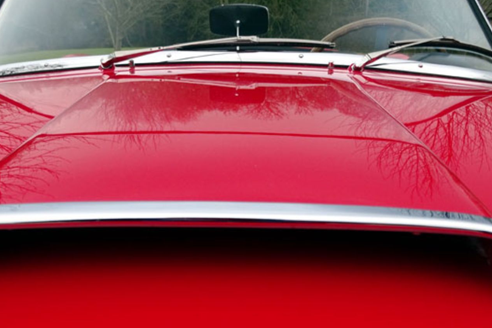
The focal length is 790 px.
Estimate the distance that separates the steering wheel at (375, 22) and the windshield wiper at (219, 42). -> 0.5 m
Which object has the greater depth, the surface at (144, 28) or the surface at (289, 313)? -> the surface at (144, 28)
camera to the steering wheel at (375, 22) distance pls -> Roughly 2.0 m from the viewpoint.
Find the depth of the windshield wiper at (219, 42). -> That's 1.8 m.
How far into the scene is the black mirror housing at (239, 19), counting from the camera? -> About 1.9 m.
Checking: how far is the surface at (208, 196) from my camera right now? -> 1.1 m from the camera.
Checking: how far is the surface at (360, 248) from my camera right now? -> It's 1.1 m away.
